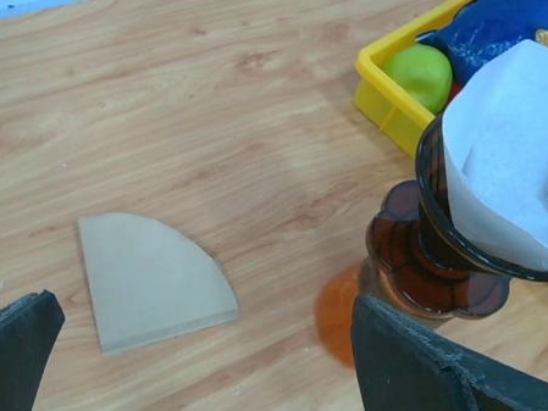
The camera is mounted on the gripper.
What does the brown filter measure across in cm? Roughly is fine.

approx. 11 centimetres

